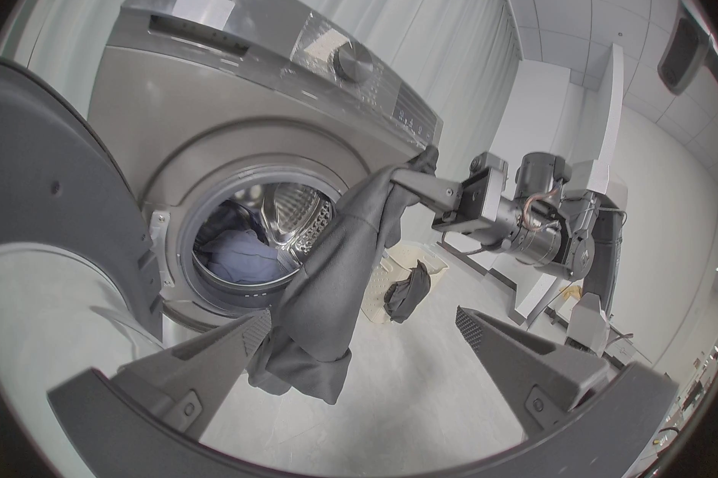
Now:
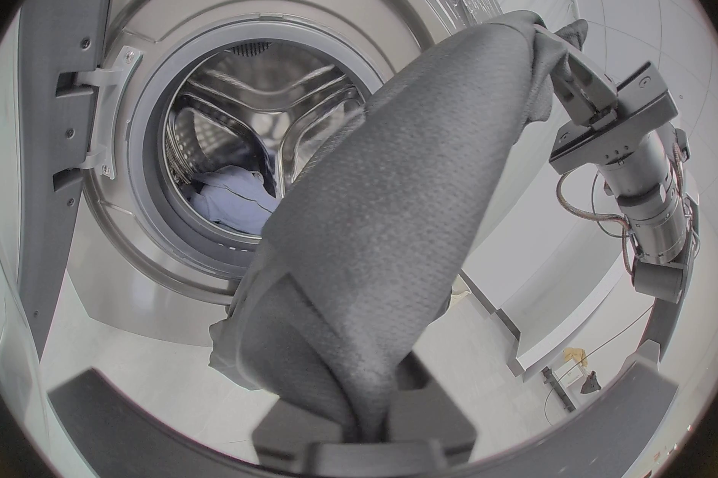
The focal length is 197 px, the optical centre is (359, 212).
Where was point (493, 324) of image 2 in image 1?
[489, 284]
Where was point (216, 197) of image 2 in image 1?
[229, 261]
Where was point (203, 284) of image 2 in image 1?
hidden
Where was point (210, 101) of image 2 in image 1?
hidden
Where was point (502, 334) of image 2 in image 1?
[500, 290]
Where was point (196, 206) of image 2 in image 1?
[219, 274]
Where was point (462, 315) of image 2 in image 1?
[456, 284]
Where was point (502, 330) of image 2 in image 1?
[499, 286]
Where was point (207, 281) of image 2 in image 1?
hidden
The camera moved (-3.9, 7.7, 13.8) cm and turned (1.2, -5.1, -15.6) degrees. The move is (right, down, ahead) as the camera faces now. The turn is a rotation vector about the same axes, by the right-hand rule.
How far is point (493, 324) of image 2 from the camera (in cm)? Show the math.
Match in image 1: (489, 284)
Lens distortion: too large to triangulate
Depth by eye ~ 161.0 cm
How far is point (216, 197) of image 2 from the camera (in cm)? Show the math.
Match in image 1: (229, 261)
Lens distortion: too large to triangulate
Depth by eye ~ 33.7 cm
